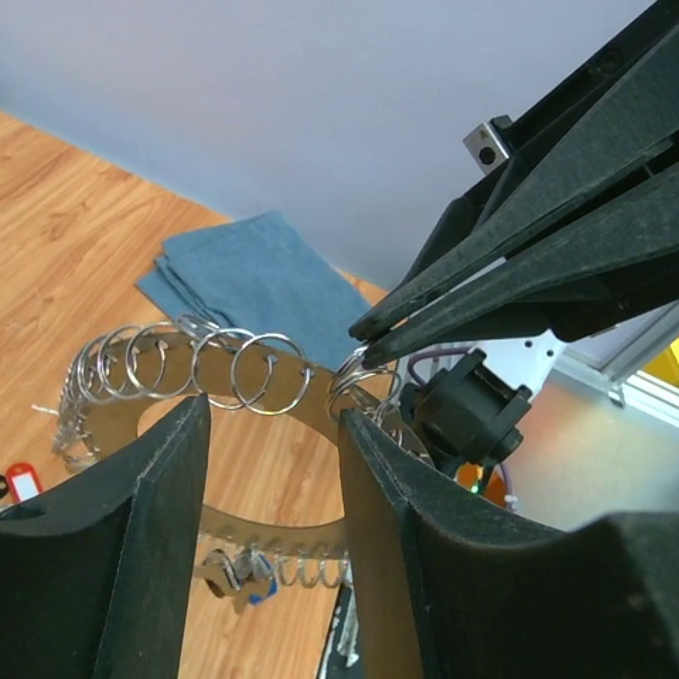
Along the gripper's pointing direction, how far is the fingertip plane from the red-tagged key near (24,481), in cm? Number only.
11
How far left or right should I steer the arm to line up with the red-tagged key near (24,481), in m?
0.20 left
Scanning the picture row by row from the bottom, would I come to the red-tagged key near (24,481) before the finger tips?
yes
